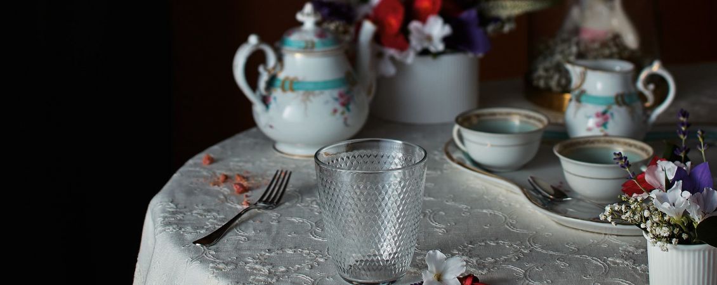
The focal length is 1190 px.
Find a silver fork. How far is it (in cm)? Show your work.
Pixel: (259, 204)
Edges: (203, 245), (290, 177)
Size in pixels = √((290 − 203)² + (245 − 177)²) = 110 px
Physical size ≈ 9.9 cm
Distance from the camera = focal length × physical size ÷ size in pixels = 1190 × 9.9 ÷ 110 = 107.1 cm
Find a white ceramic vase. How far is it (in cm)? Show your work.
Pixel: (428, 90)
Edges: (372, 106), (477, 76)
Size in pixels = √((477 − 372)² + (106 − 76)²) = 109 px
Physical size ≈ 12.2 cm
Distance from the camera = focal length × physical size ÷ size in pixels = 1190 × 12.2 ÷ 109 = 133.2 cm
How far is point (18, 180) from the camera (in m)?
1.49
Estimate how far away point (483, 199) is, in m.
1.06
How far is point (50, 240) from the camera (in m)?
1.56
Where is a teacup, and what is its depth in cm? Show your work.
Pixel: (599, 164)
Edges: (563, 170), (651, 155)
Size in pixels = √((651 − 563)² + (170 − 155)²) = 89 px
Physical size ≈ 7.8 cm
Distance from the camera = focal length × physical size ÷ size in pixels = 1190 × 7.8 ÷ 89 = 104.3 cm
